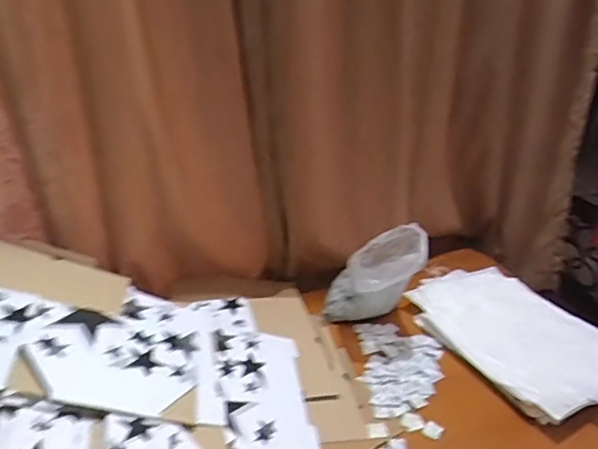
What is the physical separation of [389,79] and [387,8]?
0.139 m

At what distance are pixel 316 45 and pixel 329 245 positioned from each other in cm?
47.2

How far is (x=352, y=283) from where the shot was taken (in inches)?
47.53

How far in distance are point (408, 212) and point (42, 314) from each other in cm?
79.7

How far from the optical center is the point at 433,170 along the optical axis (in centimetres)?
139.4

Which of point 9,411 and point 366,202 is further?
point 366,202

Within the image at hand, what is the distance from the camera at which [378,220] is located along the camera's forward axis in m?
1.246

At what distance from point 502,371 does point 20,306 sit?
36.11 inches

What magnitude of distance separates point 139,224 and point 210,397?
0.418 meters

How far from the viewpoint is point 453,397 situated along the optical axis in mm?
1076

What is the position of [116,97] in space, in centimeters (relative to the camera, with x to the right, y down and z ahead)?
(-32.3, -22.4, 94.9)

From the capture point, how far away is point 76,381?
0.796m

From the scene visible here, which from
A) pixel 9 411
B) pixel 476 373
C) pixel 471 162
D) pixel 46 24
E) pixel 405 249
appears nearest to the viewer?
pixel 9 411

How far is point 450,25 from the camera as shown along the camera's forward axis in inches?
43.80

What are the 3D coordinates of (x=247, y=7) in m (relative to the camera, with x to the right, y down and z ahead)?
(-0.089, -0.376, 0.931)

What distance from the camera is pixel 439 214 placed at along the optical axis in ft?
4.947

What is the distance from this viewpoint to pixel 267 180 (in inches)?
44.95

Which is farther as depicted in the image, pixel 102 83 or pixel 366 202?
pixel 366 202

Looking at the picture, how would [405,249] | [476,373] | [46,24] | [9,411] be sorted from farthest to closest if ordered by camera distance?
[405,249], [476,373], [46,24], [9,411]

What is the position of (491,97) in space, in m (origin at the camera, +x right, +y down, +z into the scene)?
(0.447, -0.295, 1.247)

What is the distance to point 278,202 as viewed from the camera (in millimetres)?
1174

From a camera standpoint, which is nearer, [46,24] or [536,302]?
[46,24]

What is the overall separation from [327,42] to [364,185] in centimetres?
33.1
